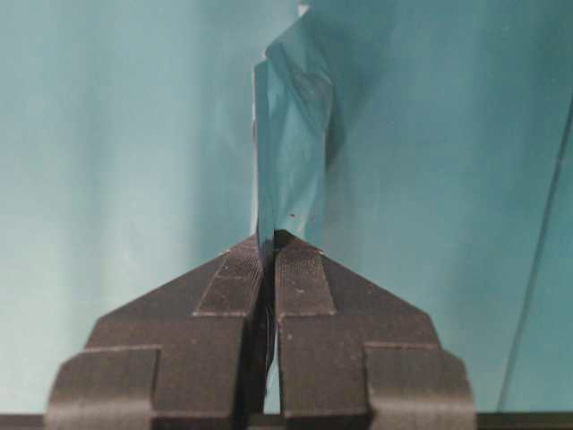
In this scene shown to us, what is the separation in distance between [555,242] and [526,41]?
0.356 feet

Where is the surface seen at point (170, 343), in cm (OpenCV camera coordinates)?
(-1.6, 1.7, 8.3)

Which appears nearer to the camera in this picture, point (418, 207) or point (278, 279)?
point (278, 279)

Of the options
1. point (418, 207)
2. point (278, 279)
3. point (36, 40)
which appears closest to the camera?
point (278, 279)

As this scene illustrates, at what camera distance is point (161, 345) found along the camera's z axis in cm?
8.2

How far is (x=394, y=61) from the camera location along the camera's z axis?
0.271 metres

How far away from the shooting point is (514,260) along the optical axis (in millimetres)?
315

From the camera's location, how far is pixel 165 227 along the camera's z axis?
297mm

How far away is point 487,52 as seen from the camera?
272mm

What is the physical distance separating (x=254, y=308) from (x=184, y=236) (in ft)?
0.651

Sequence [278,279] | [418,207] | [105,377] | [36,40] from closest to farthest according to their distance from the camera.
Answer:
[105,377] < [278,279] < [36,40] < [418,207]

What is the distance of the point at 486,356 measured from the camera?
1.108 feet

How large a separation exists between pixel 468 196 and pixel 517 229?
0.114 ft

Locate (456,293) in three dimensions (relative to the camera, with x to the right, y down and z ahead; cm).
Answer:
(9.5, 3.9, 32.1)

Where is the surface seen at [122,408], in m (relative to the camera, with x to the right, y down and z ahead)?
(-0.022, 0.025, 0.079)

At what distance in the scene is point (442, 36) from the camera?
268 millimetres

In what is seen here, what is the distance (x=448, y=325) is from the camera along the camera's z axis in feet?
1.077

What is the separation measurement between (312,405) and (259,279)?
4.0cm

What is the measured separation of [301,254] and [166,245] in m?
0.187

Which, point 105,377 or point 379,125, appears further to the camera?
point 379,125

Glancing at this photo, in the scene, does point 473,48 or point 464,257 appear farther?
point 464,257

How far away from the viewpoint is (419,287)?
31.8cm
